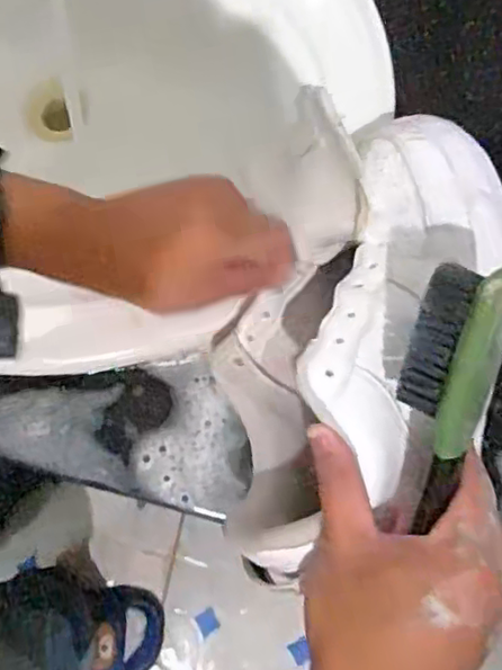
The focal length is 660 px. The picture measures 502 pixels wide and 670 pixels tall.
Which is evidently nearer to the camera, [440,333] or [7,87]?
[440,333]

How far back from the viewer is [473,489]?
320mm

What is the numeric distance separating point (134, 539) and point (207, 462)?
29.75 inches

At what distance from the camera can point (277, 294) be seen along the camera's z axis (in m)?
0.42

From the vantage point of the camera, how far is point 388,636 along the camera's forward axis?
0.29 metres

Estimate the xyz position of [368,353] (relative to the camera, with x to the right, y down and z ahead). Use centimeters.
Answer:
(5.6, 0.6, 34.6)

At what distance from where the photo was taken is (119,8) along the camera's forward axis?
1.704ft

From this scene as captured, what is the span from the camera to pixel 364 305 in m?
0.36

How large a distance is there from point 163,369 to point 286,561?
0.467 feet

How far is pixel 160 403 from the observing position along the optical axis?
43.7cm

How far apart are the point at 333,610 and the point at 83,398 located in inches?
7.90

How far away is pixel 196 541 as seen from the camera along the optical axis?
3.729ft

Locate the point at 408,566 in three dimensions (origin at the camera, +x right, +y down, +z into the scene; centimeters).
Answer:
(6.1, 9.0, 30.4)

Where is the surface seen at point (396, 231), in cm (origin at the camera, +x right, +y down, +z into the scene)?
(8.0, -6.0, 38.1)

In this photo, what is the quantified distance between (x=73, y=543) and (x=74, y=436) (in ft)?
2.49

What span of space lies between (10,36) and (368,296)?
42.3 cm

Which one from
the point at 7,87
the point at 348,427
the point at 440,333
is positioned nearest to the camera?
the point at 440,333

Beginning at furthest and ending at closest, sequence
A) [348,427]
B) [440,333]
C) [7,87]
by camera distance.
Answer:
[7,87] → [348,427] → [440,333]

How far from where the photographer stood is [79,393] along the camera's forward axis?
434mm

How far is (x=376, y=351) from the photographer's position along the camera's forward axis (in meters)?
0.35

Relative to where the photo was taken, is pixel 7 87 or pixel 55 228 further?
pixel 7 87

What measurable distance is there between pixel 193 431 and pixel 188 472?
24 millimetres
